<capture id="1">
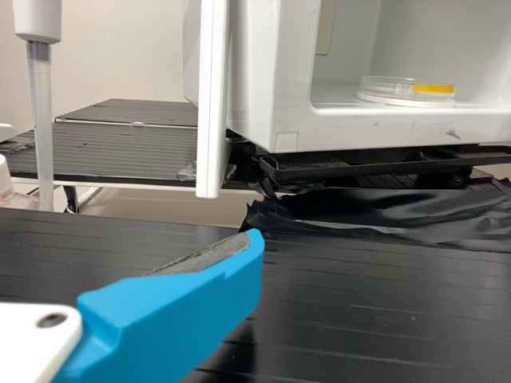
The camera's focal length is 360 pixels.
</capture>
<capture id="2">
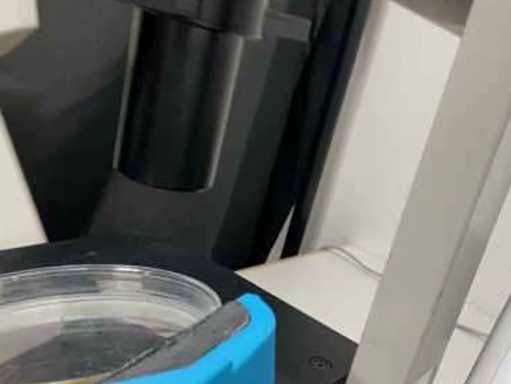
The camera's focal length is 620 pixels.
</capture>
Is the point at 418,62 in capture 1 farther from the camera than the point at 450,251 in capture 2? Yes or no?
Yes.
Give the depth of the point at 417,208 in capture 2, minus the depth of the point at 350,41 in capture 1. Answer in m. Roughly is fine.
-0.33 metres.
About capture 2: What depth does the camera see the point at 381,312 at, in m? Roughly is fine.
0.22 metres.
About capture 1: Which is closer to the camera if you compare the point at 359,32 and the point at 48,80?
The point at 48,80.
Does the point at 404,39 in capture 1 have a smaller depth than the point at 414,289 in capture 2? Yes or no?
No.
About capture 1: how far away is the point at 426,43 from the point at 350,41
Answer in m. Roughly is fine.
0.12 metres.
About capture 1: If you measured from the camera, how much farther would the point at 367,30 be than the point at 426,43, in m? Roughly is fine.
0.09 metres.
